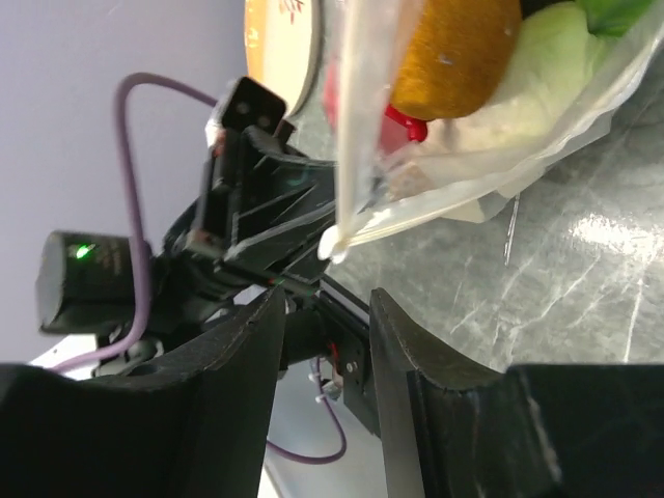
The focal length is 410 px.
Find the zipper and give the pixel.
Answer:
(352, 125)

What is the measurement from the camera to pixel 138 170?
62.1 centimetres

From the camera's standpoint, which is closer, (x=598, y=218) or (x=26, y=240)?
(x=598, y=218)

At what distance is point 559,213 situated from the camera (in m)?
0.235

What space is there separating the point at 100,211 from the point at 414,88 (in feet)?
2.045

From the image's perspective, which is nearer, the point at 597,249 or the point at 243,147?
the point at 597,249

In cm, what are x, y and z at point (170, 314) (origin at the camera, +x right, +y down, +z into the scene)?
(-11.9, 4.8, 28.4)

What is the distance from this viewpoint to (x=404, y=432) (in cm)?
7.2

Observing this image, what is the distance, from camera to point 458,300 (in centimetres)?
31.9

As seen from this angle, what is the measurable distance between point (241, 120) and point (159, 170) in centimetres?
40.8

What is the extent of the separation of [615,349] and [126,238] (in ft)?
0.970

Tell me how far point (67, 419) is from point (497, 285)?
28.1cm

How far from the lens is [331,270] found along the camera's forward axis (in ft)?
1.637

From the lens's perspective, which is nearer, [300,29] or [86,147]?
[300,29]

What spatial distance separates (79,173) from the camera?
584mm

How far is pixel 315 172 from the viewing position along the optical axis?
0.678ft

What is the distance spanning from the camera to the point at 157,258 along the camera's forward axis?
26.4 centimetres

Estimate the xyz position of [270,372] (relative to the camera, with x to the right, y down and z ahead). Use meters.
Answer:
(-0.020, 0.037, 0.119)
